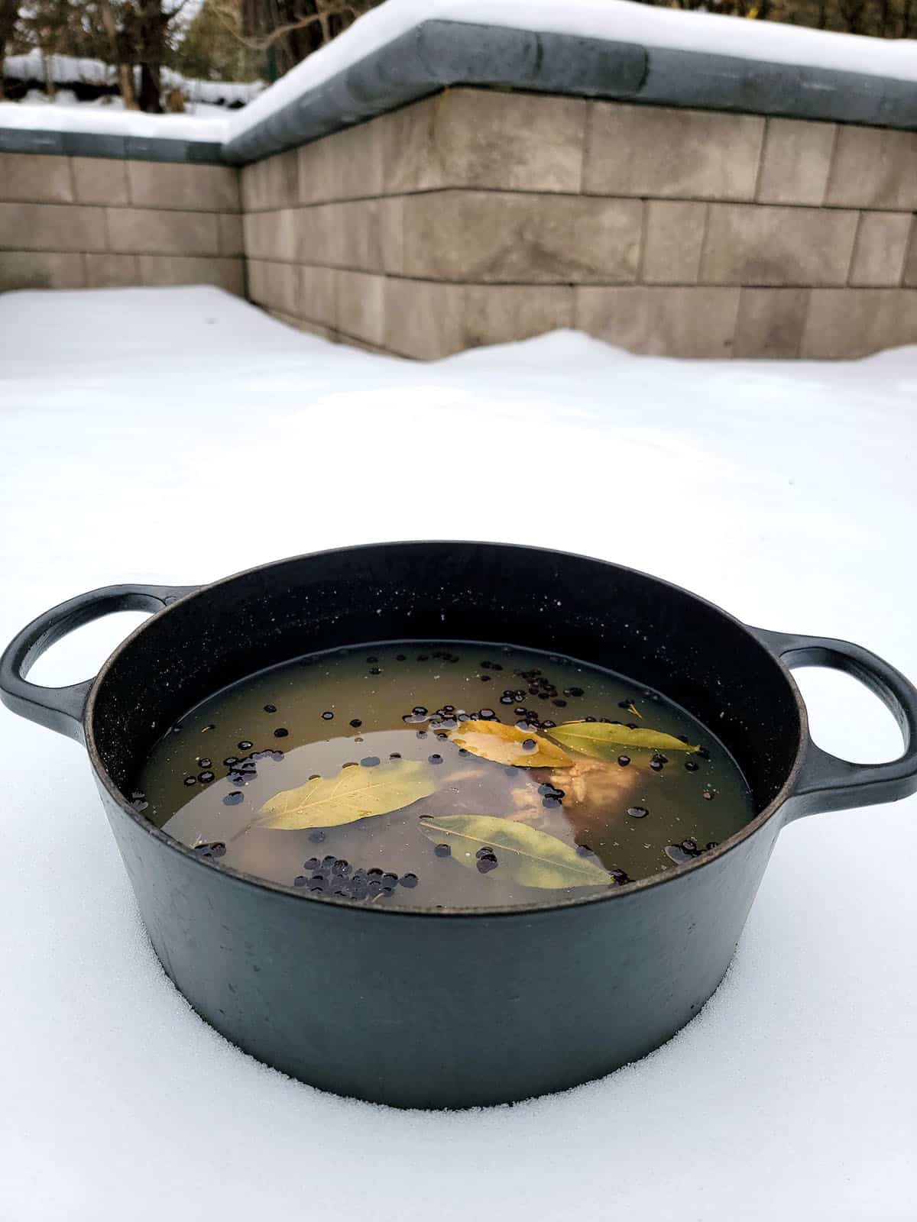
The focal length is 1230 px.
- the cast iron pot rim at 445,910 ↔ the stone block at 521,237 distance: 1322 mm
- Euclidean pixel 526,88–pixel 523,712: 1087 mm
- camera range to the stone block at 521,237: 1614 mm
- the cast iron pot rim observed depth: 437 mm
- depth to pixel 523,712: 697 mm
- viewer distance to pixel 384,1014: 467 mm
- pixel 43,874 camera distance: 612 mm
- pixel 526,88 depth value: 1523 mm
